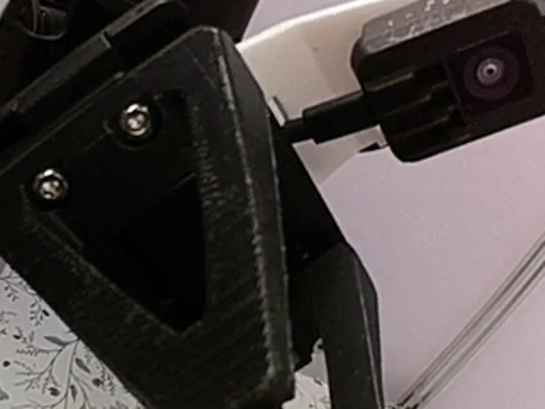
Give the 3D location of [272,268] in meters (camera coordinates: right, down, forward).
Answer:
(0.000, 0.009, 0.081)

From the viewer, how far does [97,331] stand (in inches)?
3.35

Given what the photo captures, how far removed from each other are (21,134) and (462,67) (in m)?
0.105

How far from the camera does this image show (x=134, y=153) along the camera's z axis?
0.109m

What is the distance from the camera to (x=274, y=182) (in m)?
0.096

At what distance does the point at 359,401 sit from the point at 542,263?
824 millimetres

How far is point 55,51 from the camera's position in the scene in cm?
22.4

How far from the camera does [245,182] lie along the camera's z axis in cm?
9.0

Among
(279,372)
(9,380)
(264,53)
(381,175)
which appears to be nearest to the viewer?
(279,372)

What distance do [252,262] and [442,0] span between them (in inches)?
3.68

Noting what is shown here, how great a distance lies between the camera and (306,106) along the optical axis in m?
0.156

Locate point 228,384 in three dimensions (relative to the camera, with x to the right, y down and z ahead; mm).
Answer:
(-5, 23, 70)

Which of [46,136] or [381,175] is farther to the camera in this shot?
[381,175]

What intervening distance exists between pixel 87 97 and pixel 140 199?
0.024 m

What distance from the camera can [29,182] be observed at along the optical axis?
0.108 metres

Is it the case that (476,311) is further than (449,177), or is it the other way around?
(476,311)

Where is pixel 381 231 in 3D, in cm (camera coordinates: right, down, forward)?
(15.2, 3.6, 80.0)

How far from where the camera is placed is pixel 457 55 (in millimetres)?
131

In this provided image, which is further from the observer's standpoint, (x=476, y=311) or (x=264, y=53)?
(x=476, y=311)

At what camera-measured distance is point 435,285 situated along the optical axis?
2.793 feet

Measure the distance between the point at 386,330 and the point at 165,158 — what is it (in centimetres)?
82.4

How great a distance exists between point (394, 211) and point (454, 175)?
0.319 feet

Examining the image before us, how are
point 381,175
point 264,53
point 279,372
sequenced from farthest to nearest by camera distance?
point 381,175
point 264,53
point 279,372
